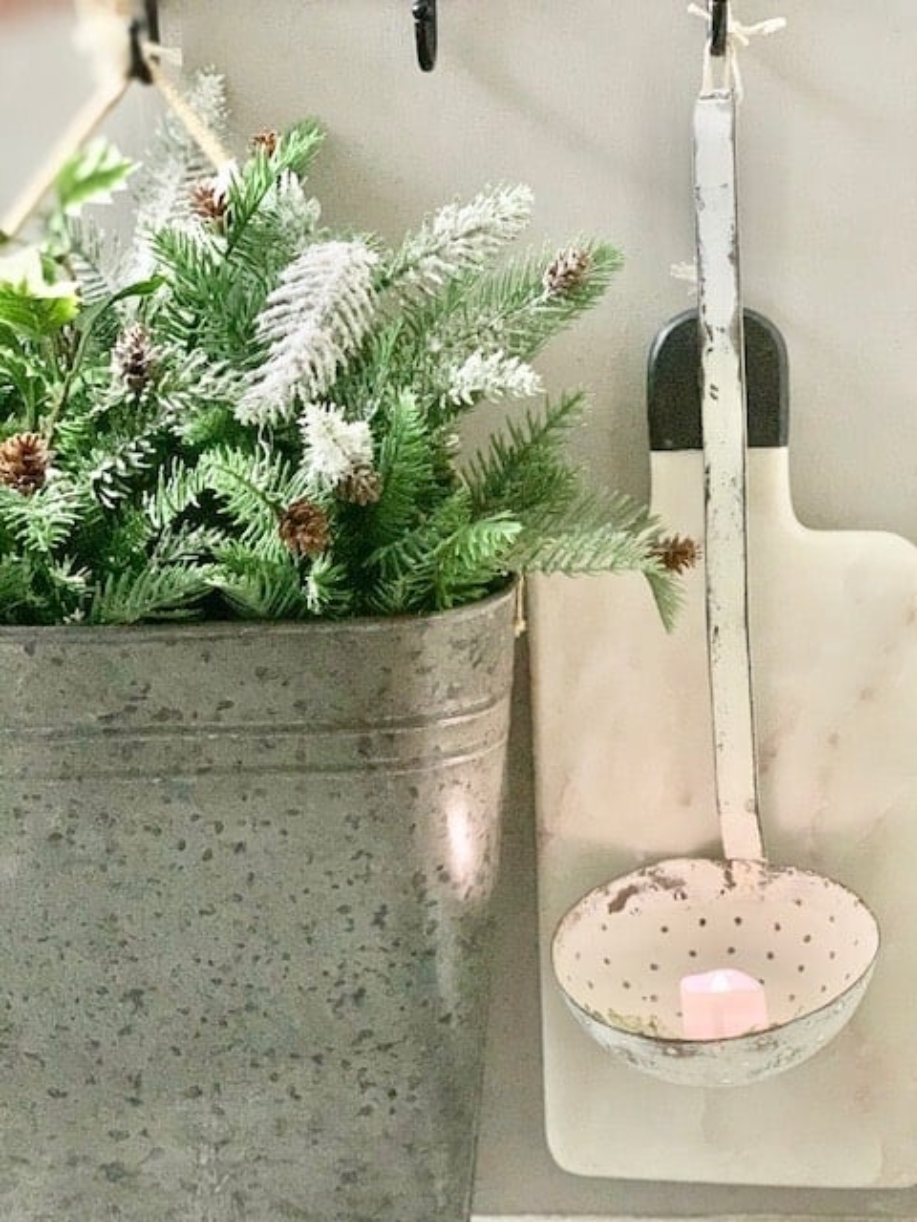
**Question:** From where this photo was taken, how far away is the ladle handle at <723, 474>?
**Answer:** approx. 83 centimeters

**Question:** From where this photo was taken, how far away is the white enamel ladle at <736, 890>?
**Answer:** approx. 87 centimeters

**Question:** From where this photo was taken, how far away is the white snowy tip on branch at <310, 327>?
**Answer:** approx. 73 centimeters

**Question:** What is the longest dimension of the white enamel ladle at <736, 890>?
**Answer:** approx. 38 centimeters

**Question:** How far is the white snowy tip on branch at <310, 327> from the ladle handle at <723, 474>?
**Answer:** approx. 18 centimeters

